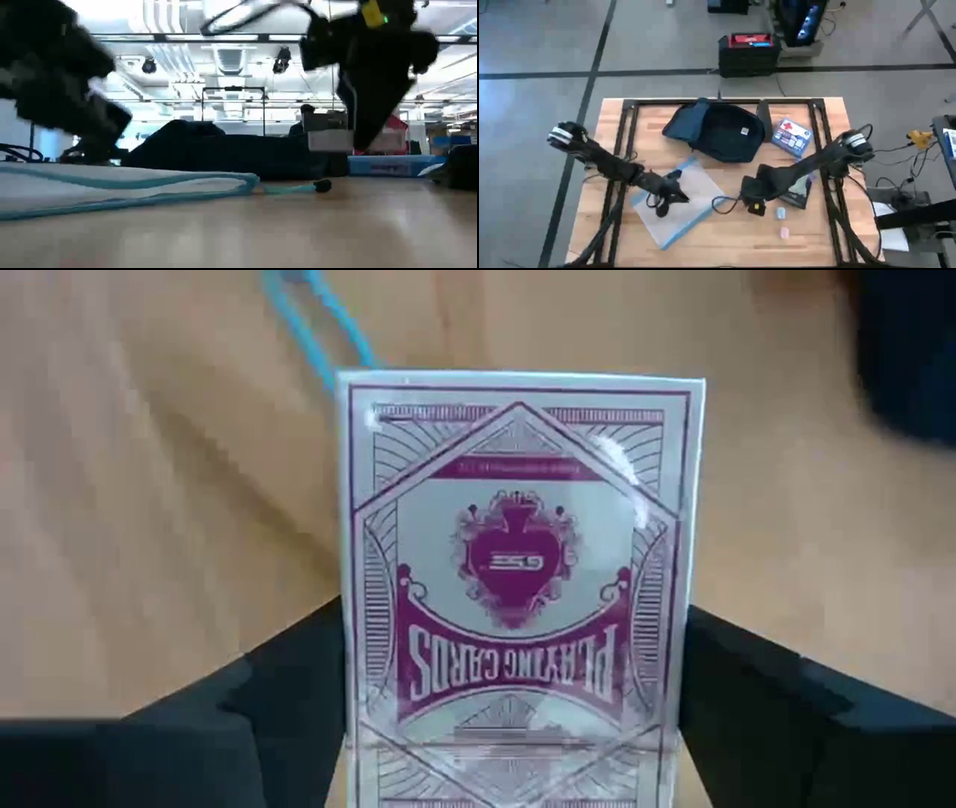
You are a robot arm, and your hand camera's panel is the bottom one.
On the wrist cam picture, the playing-card box seen at x=521, y=554 is away from where the fingers aim, vertically, by 2.3cm up.
